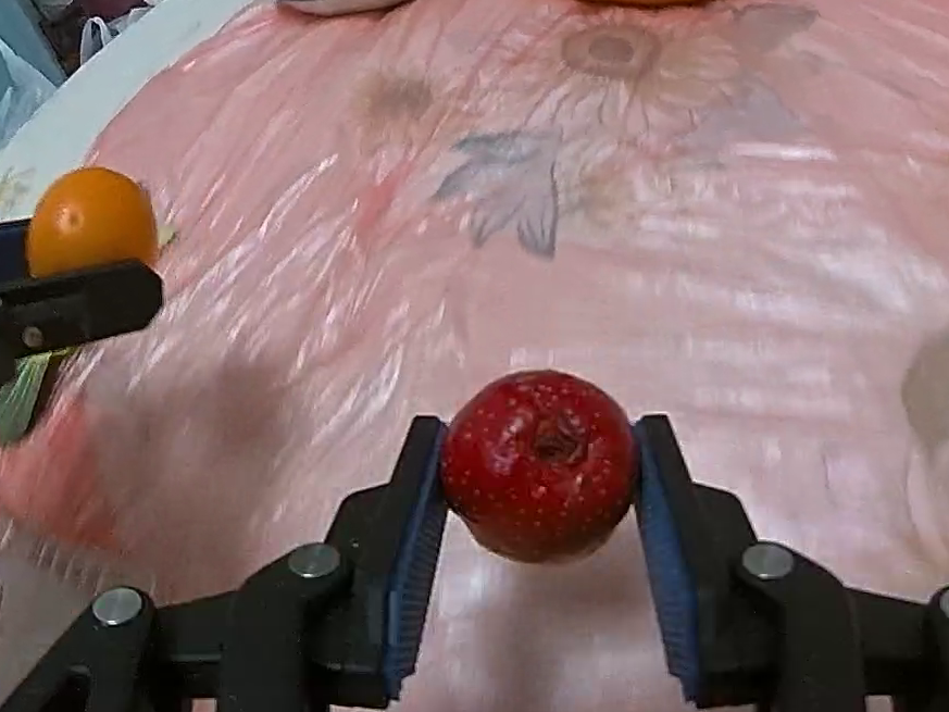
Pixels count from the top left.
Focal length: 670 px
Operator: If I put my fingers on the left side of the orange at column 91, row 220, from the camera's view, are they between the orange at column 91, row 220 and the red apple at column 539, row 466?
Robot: No.
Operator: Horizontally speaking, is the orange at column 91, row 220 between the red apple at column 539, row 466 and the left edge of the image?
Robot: Yes.
